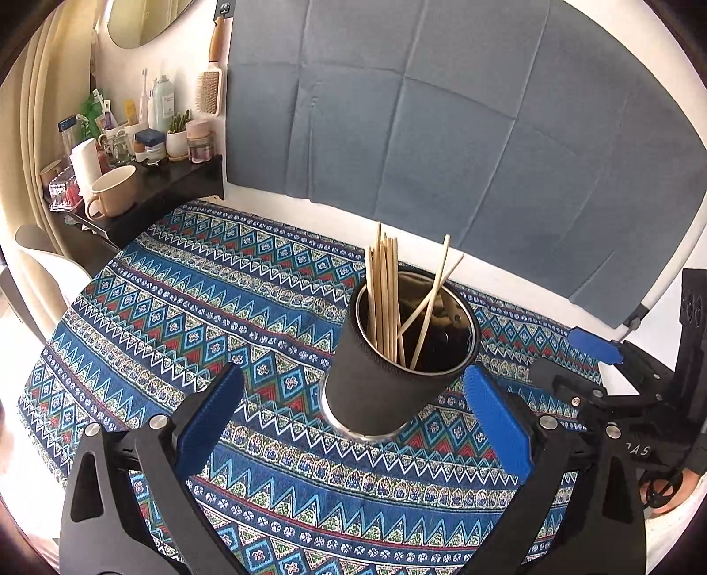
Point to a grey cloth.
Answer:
(442,111)

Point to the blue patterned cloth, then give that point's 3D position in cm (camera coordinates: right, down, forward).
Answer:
(199, 310), at (-21.8, 3.1, 34.5)

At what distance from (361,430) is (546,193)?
514 mm

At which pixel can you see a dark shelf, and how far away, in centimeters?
[168,186], 44.3 centimeters

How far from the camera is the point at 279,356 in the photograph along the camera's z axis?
1.063ft

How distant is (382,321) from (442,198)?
0.367 meters

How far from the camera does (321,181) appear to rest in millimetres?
549

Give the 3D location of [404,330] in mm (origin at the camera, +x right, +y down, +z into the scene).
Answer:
(45, 37, 234)

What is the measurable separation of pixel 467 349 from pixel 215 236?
0.456m

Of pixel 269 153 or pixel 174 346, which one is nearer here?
pixel 174 346

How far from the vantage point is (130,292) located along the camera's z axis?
0.330 meters

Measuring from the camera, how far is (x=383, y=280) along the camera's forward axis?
217mm

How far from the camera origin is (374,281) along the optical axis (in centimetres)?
21.4

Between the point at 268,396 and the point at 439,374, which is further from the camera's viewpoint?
the point at 268,396

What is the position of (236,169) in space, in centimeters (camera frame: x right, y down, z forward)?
(-28.5, -29.2, 58.1)

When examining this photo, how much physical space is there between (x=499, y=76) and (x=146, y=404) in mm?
703

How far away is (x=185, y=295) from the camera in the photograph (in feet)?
1.164

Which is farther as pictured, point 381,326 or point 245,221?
point 245,221

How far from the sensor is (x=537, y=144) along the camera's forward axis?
13.99 inches

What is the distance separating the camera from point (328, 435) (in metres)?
0.273

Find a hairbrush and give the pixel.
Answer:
[210, 84]

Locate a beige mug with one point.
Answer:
(113, 193)
